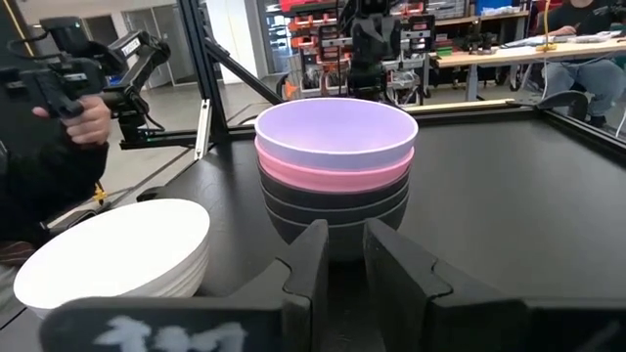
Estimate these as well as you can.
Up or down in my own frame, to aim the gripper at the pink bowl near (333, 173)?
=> Down.
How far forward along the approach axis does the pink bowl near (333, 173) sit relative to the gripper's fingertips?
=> 12.7 cm.
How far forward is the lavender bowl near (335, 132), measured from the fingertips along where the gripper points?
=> 25.8 cm.
